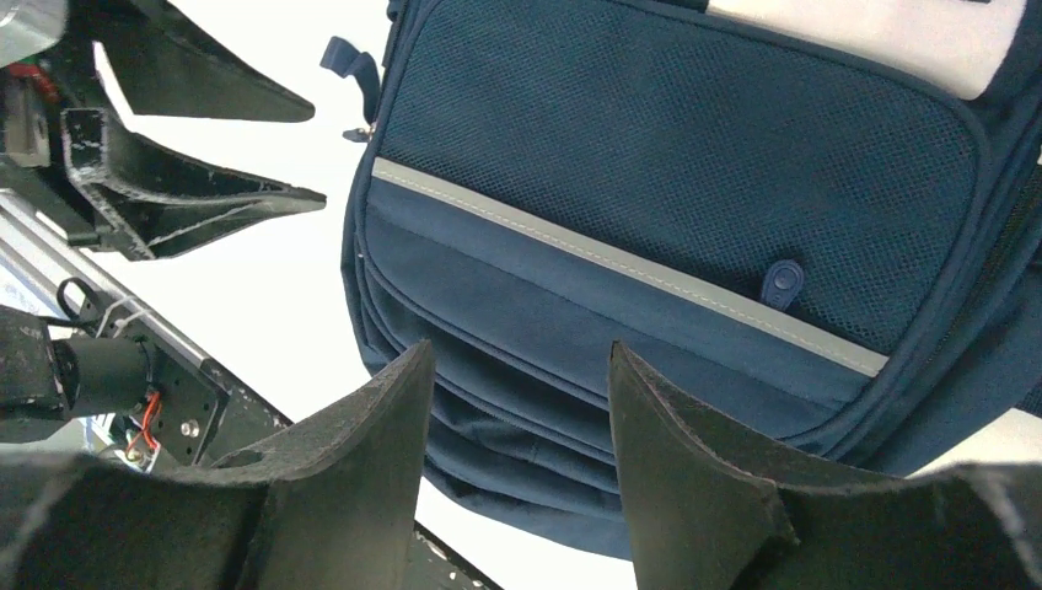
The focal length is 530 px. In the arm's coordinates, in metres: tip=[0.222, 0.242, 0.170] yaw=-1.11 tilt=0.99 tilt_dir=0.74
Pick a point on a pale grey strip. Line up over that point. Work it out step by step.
Pale grey strip: at (688, 288)
Where the gripper would land: (593, 343)
Error right in the picture ≈ 0.038 m
Error up in the picture ≈ 0.022 m
Picture right, in the arm's axes = (cos(yaw), sin(yaw)) = (cos(-1.11), sin(-1.11)) = (0.445, -0.896)
Picture up, in the arm's axes = (-sin(yaw), cos(yaw)) = (0.896, 0.445)
Move = error right · picture right + error up · picture up = 0.038 · (0.445, -0.896) + 0.022 · (0.896, 0.445) = (0.037, -0.024) m
New position = tip + move = (0.222, 0.242) + (0.037, -0.024) = (0.259, 0.218) m
Length of the move = √(0.037² + (-0.024)²) = 0.044 m
Lined up before moving (within 0.02 m)? 0.044 ≥ 0.02, so no
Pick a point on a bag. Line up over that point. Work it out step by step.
Bag: at (660, 178)
Where the gripper would land: (593, 343)
Error right in the picture ≈ 0.027 m
Error up in the picture ≈ 0.068 m
Picture right, in the arm's axes = (cos(yaw), sin(yaw)) = (cos(-1.11), sin(-1.11)) = (0.445, -0.896)
Picture up, in the arm's axes = (-sin(yaw), cos(yaw)) = (0.896, 0.445)
Move = error right · picture right + error up · picture up = 0.027 · (0.445, -0.896) + 0.068 · (0.896, 0.445) = (0.073, 0.006) m
New position = tip + move = (0.222, 0.242) + (0.073, 0.006) = (0.295, 0.248) m
Length of the move = √(0.073² + 0.006²) = 0.073 m
Lined up before moving (within 0.02 m)? 0.073 ≥ 0.02, so no
